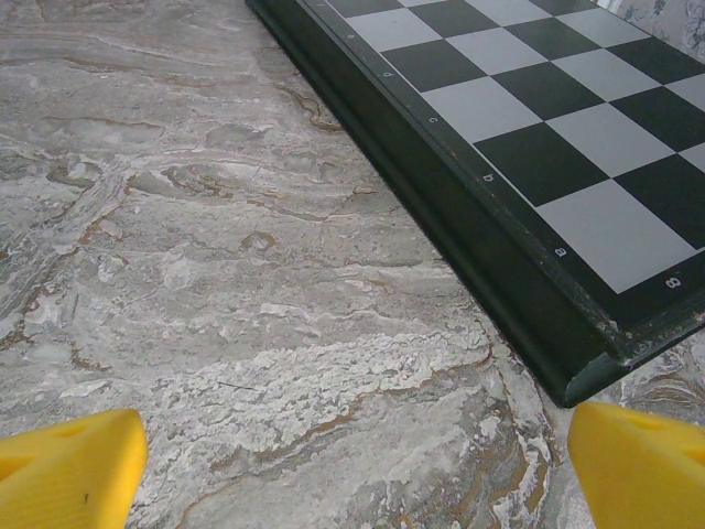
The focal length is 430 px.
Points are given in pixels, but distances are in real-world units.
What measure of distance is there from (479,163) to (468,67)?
0.239 feet

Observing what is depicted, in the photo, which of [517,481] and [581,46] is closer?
[517,481]

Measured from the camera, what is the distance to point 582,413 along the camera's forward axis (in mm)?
90

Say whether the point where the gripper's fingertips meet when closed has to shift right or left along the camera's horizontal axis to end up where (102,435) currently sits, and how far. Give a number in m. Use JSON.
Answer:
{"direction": "left", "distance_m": 0.048}

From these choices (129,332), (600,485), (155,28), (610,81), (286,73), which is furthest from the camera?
(155,28)

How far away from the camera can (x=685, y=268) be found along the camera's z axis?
0.14m

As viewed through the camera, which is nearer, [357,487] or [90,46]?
[357,487]

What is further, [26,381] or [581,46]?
[581,46]

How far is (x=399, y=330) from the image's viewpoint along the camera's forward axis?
0.561 ft

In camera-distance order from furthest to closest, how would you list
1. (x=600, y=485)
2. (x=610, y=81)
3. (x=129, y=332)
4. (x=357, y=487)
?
(x=610, y=81) → (x=129, y=332) → (x=357, y=487) → (x=600, y=485)

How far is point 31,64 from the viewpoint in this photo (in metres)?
0.27

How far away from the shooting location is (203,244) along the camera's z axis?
0.19 meters

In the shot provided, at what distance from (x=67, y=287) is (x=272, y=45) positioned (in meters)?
0.21

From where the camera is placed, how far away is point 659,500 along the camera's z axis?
6.8cm

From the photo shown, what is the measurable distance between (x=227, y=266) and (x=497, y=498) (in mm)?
134

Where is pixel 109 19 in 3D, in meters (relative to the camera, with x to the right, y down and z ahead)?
(-0.177, -0.178, 0.308)

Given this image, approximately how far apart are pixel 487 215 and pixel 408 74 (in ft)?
0.30

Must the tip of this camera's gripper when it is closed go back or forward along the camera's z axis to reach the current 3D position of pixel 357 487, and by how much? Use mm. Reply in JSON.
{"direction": "forward", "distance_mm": 43}

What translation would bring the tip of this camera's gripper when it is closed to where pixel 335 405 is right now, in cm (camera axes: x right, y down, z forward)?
(-0.8, 1.4, 5.9)

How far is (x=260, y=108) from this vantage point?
254mm

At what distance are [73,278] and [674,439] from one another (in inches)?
7.95

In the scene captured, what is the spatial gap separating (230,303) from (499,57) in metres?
0.18

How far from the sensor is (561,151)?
7.03 inches

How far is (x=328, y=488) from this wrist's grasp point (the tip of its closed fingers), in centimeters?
5.6

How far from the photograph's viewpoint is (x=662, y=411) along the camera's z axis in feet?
0.51

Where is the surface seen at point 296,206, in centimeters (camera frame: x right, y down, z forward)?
(-2.8, -2.8, 20.8)

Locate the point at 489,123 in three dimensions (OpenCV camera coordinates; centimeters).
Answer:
(5.9, -6.2, 18.7)
